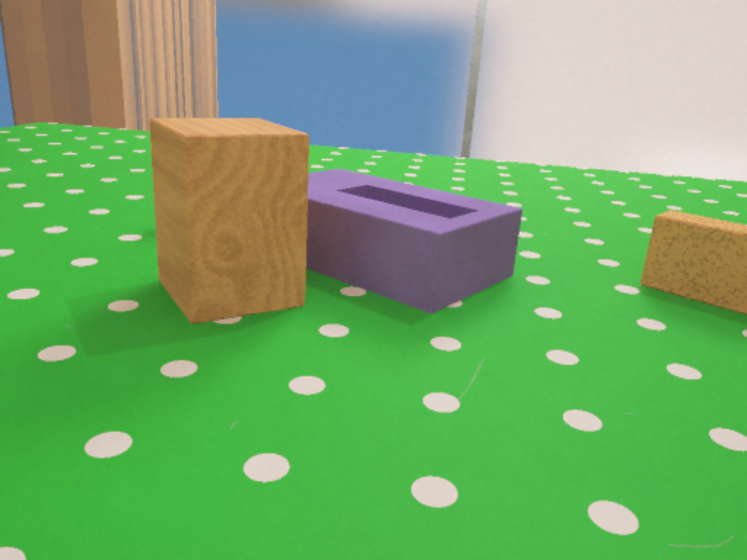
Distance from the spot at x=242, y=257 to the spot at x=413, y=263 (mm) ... 69
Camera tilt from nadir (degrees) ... 70
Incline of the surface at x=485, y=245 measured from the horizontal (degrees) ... 90
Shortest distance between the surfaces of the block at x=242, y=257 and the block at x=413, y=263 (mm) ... 17
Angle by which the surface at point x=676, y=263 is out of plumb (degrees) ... 0
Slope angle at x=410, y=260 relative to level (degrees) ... 90
